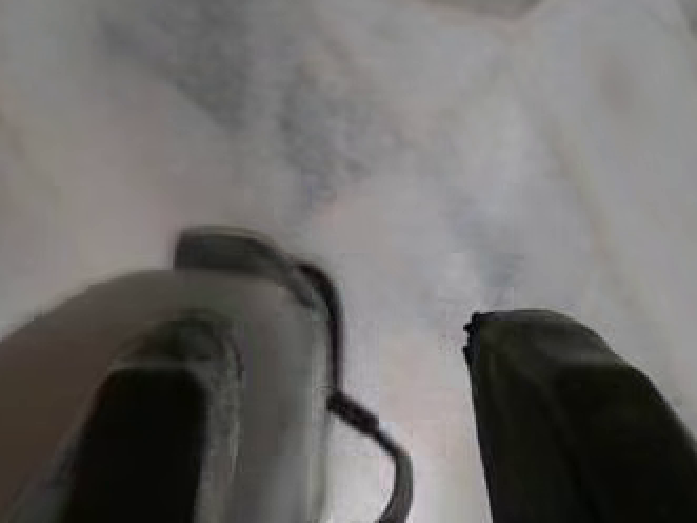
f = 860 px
(1) point x=483, y=292 vs point x=498, y=511, which is further away
Solution: That's point x=483, y=292.
(2) depth from camera for point x=62, y=112
Solution: That's 595 millimetres.
(3) Quick check: how far is point x=13, y=41 from point x=498, y=511?
Solution: Around 588 millimetres.
(4) So how far away from us is point x=95, y=173 in this picture?
Solution: The camera is 600 millimetres from point x=95, y=173.
(5) If I'm looking through this camera, how far away is point x=13, y=41?
Solution: The depth is 589 millimetres.
(6) the depth at point x=211, y=5?
Solution: Point x=211, y=5 sits about 601 millimetres away.
(7) Point x=211, y=5 is how far from point x=62, y=112?
Solution: The distance is about 130 millimetres.
(8) What distance separates point x=609, y=420 from the camera?
Solution: About 70 millimetres from the camera.
